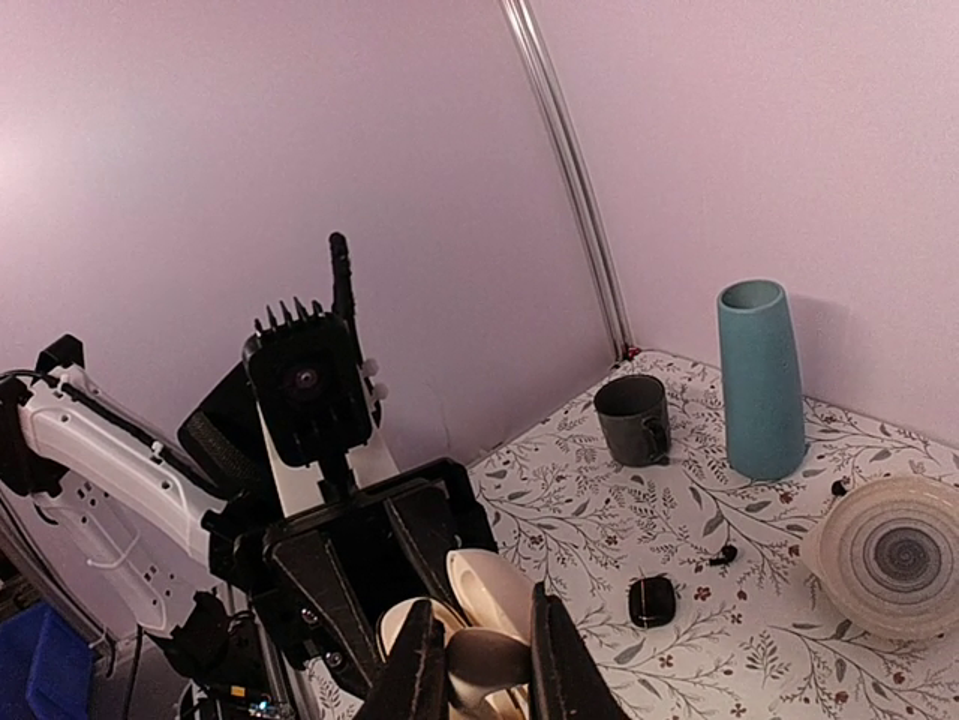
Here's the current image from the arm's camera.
Q: Left or right: which direction should I push the teal vase to widen its gap from the photo's centre line?
A: right
Q: Pushing the teal vase leftward: does that bring it nearer the image centre?
A: yes
